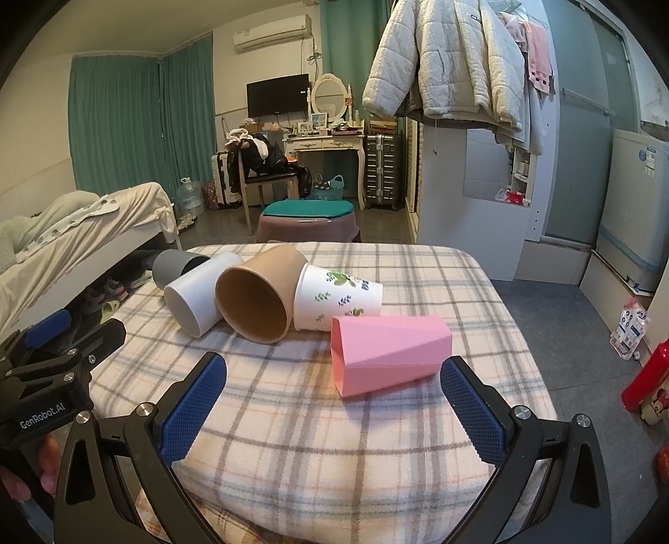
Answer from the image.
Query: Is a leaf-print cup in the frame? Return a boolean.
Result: true
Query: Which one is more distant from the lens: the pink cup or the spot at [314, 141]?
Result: spot at [314, 141]
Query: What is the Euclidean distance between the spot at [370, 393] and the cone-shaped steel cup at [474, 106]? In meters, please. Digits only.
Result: not in frame
